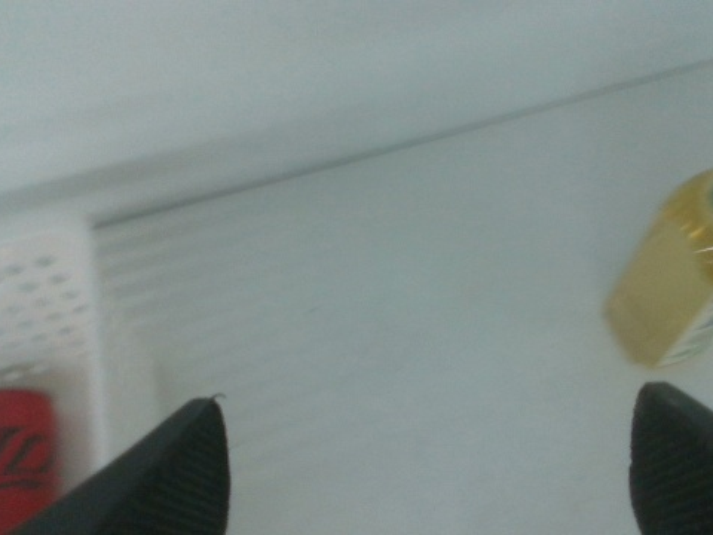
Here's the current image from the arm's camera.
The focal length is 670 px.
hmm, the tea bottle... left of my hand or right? Right
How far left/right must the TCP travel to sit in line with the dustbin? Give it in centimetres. Left 19.8 cm
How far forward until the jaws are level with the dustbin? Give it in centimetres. 22.6 cm
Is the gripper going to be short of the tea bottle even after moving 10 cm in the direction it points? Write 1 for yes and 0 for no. 1
